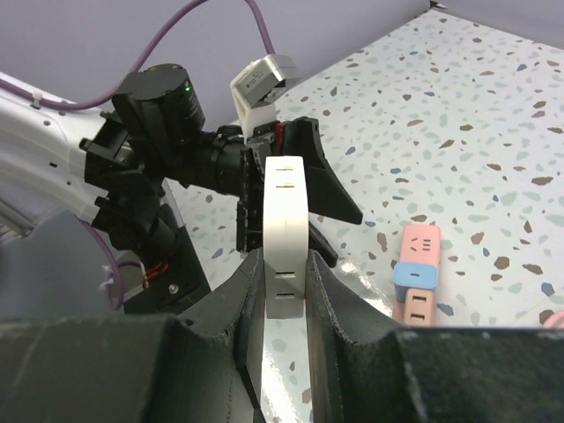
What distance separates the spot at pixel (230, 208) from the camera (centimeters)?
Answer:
Approximately 58.1 cm.
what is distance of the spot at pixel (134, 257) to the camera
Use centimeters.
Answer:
I'd estimate 56.5 cm.
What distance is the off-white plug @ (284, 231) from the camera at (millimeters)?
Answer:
The off-white plug @ (284, 231) sits about 124 mm away.
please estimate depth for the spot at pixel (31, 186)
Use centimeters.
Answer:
Roughly 38.6 cm from the viewpoint.
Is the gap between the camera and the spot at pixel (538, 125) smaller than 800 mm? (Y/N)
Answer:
Y
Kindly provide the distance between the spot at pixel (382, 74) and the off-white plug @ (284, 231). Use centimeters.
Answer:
Roughly 66.1 cm in a straight line.
